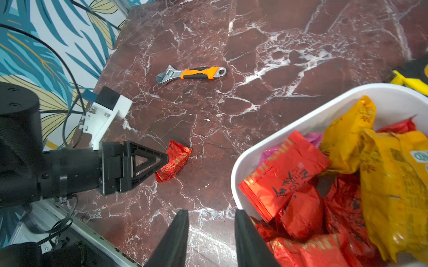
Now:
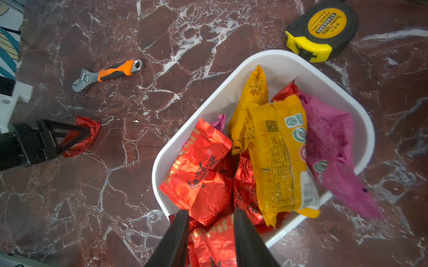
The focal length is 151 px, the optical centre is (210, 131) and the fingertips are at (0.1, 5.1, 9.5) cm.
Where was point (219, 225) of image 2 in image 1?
[318, 241]
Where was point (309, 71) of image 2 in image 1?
out of view
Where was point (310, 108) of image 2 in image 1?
out of view
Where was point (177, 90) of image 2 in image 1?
[255, 101]
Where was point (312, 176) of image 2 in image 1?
out of view
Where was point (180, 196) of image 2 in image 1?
[262, 200]
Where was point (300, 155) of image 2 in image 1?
out of view
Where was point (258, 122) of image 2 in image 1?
[383, 147]
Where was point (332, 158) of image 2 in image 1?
out of view
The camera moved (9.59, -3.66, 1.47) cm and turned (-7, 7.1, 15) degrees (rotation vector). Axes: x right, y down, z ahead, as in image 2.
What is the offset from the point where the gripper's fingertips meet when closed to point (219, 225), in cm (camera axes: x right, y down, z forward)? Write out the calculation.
Match in image 1: (318, 241)
Lens distortion: small
With the camera's turn undone = (318, 241) rotated by (7, -7.1, -15) degrees = (305, 184)
Shift in x = 305 − 219 = 86 px
Pixels from centre = 305 − 210 = 95 px
Depth = (focal length × move right − pixels from centre × move ahead) ÷ shift = (151 × 9.59 − 95 × 1.47) ÷ 86 = (1448.09 − 139.65) ÷ 86 = 1308.44 ÷ 86 = 15.2 cm
Right of the camera ≈ 0.9 cm
Down from the camera ≈ 8.9 cm
From the fingertips = (right, down, depth) − fingertips = (0.9, 8.9, 15.2) − (0.1, 5.1, 9.5) = (0.8, 3.8, 5.7) cm
Between the fingers? no
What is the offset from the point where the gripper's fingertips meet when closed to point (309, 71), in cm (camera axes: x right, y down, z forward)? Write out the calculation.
Match in image 1: out of view, so can't triangulate
Depth by eye ≈ 16.7 cm
Right of the camera ≈ 11.0 cm
Down from the camera ≈ -6.2 cm
From the fingertips = (right, down, depth) − fingertips = (11.0, -6.2, 16.7) − (0.1, 5.1, 9.5) = (10.9, -11.3, 7.2) cm
Between the fingers? no
